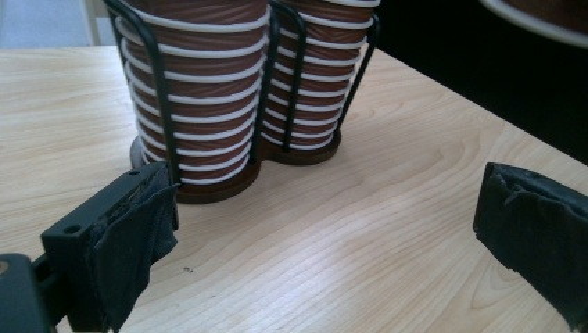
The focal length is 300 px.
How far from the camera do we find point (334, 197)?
10.15 inches

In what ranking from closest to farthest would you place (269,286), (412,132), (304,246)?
(269,286) → (304,246) → (412,132)

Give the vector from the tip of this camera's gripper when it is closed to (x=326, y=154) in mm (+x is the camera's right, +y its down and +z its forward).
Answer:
(22, -17, 177)

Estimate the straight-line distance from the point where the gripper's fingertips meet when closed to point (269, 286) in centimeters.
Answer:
10.4

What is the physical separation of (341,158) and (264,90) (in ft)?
0.399

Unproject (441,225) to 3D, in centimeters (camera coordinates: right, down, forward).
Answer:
(12.9, 5.2, 25.8)

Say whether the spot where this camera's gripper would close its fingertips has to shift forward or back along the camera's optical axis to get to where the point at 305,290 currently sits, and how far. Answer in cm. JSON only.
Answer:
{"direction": "forward", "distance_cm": 7.6}

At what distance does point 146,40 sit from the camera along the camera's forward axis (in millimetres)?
143

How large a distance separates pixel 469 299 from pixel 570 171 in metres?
0.309

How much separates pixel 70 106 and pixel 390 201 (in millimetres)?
313

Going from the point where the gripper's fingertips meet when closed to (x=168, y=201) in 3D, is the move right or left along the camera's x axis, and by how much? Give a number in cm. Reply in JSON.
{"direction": "left", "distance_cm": 4.5}

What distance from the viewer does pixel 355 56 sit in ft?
0.802

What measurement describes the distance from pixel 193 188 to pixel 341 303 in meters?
0.129

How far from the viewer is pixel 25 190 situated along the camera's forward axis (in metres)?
0.205

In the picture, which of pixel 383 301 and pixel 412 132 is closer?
pixel 383 301

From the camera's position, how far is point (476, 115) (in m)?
0.463

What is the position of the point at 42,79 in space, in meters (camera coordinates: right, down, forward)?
(-0.259, -0.089, 0.308)

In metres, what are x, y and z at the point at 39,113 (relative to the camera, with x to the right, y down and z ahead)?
(-0.229, -0.048, 0.269)

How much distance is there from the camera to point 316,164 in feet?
0.946

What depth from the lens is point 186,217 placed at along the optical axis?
21.4 cm

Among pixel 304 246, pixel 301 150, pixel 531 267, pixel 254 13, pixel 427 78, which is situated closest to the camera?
pixel 531 267

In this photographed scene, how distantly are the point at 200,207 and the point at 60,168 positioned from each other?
112 millimetres

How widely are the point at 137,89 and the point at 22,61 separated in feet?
0.833

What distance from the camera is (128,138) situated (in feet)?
0.873

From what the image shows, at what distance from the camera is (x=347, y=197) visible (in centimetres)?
26.1

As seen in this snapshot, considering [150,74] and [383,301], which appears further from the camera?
[383,301]

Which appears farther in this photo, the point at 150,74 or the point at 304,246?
the point at 304,246
